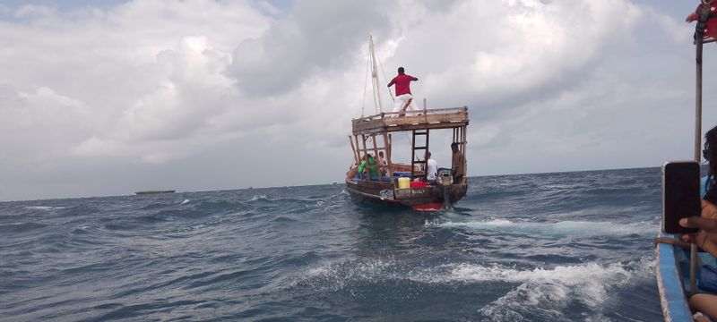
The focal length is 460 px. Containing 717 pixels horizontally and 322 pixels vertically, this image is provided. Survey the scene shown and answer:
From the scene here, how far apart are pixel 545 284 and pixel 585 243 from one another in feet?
13.9

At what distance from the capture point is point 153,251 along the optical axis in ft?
42.6

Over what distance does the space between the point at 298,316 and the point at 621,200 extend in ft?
60.4

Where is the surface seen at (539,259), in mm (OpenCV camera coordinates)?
(3435, 1884, 8797)

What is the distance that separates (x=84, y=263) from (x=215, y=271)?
460 cm

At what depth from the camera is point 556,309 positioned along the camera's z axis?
5836mm

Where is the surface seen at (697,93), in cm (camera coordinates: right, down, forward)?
(413, -82, 563)

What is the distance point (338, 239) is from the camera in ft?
41.6

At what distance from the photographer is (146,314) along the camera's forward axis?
22.0 feet

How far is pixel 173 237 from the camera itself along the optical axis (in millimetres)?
16125

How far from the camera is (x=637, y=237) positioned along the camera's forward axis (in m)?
10.8

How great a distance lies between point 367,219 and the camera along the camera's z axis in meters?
16.5

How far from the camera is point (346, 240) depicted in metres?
12.4

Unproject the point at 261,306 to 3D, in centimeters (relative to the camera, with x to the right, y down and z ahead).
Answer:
(-140, 210, 668)

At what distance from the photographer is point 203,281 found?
866cm

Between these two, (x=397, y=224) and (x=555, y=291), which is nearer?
(x=555, y=291)

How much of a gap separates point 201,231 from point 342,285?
1176cm

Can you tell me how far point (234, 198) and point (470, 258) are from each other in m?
41.5

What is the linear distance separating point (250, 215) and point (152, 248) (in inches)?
377

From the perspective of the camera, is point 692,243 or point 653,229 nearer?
point 692,243

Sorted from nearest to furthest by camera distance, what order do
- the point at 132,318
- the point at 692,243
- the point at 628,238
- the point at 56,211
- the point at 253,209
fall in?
the point at 692,243 → the point at 132,318 → the point at 628,238 → the point at 253,209 → the point at 56,211

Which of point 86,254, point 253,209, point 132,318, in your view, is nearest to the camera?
point 132,318

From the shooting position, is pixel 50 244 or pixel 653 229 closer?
pixel 653 229
